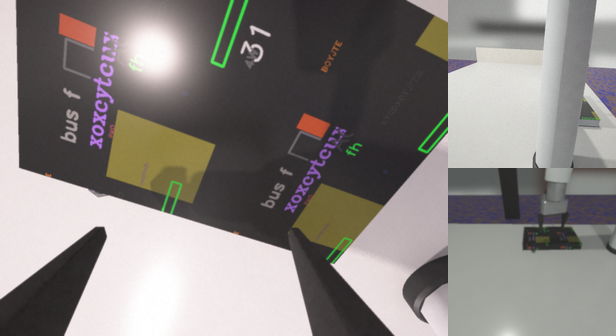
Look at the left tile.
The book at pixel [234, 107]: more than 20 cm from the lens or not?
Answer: nope
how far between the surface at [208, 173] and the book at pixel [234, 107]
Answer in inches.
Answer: 1.8 in
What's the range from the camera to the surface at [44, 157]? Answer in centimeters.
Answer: 15.3 cm
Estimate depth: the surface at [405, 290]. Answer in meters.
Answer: 0.244 m
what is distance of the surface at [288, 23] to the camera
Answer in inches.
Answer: 4.6 in
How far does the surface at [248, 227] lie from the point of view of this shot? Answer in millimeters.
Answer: 177 mm
